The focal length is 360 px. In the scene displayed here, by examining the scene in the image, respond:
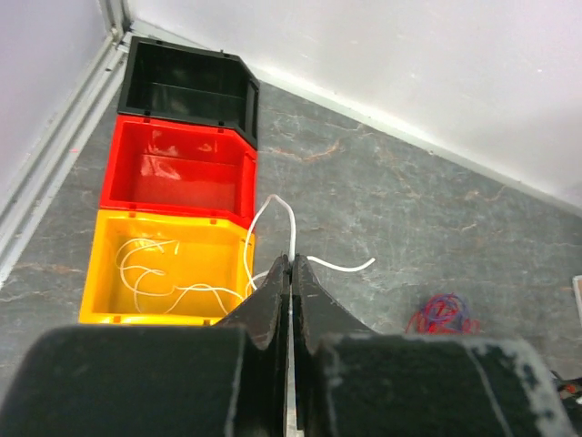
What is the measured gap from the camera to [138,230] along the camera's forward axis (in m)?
0.43

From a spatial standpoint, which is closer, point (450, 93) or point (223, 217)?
point (223, 217)

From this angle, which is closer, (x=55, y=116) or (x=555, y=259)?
(x=55, y=116)

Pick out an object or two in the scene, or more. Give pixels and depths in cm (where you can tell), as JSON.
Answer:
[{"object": "yellow bin", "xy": [108, 276], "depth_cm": 40.8}, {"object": "white cable", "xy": [293, 233]}]

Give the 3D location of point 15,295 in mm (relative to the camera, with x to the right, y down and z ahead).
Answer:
(-321, 86, 402)

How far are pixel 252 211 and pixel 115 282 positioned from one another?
188 millimetres

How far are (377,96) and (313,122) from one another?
0.388 feet

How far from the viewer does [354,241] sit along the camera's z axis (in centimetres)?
54.4

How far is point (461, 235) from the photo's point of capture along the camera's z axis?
60.5cm

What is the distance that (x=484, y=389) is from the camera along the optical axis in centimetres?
3.0

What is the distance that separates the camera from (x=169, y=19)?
22.03 inches

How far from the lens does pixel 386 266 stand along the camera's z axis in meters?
0.55

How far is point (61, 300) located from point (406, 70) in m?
0.56

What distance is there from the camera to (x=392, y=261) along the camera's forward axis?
1.809ft

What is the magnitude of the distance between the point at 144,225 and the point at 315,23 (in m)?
0.36

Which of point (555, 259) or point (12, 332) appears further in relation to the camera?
point (555, 259)

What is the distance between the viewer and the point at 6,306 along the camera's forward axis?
0.40 metres

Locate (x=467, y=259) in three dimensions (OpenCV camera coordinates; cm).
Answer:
(28.6, 6.8, 59.2)
